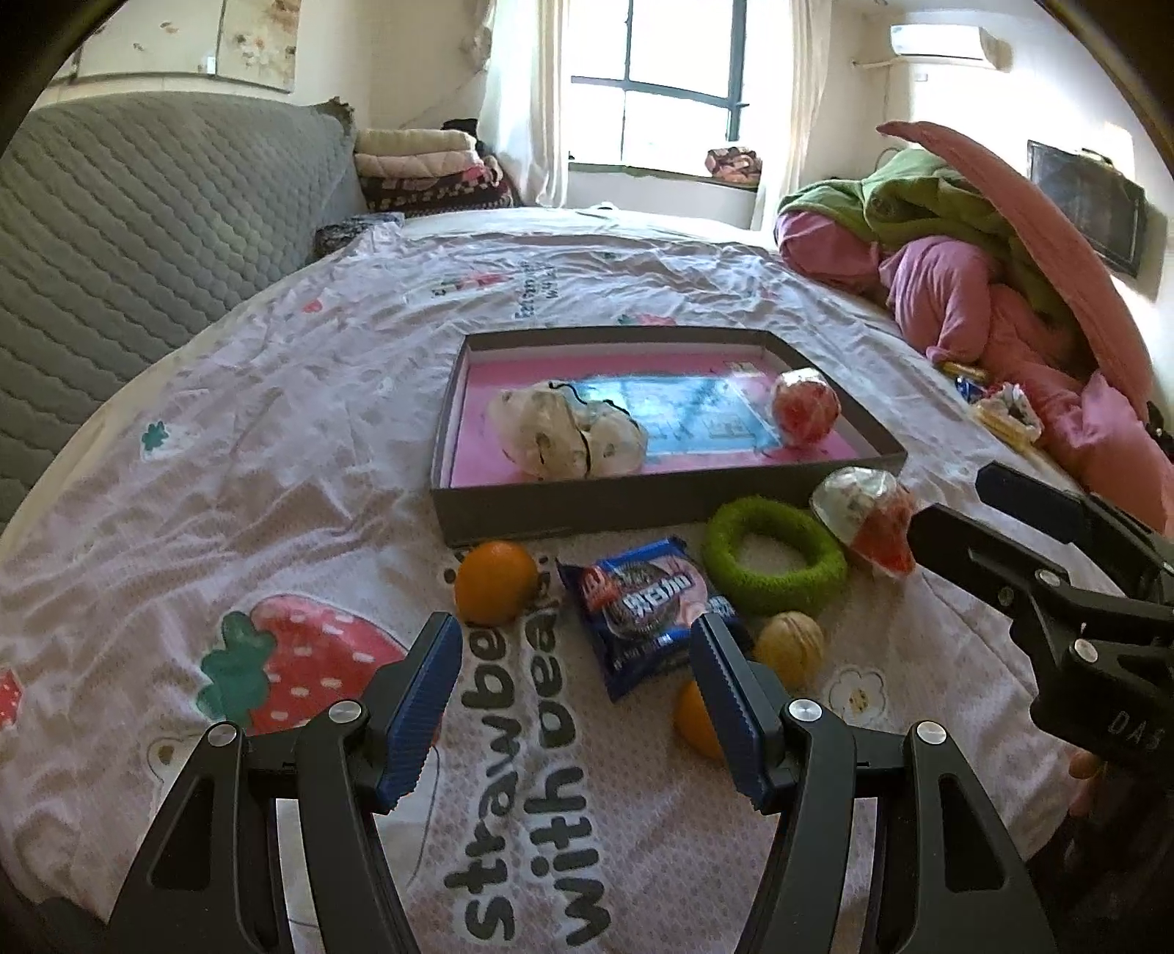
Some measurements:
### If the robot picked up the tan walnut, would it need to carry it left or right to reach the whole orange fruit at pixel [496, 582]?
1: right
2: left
2: left

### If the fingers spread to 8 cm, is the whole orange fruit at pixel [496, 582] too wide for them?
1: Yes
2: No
2: No

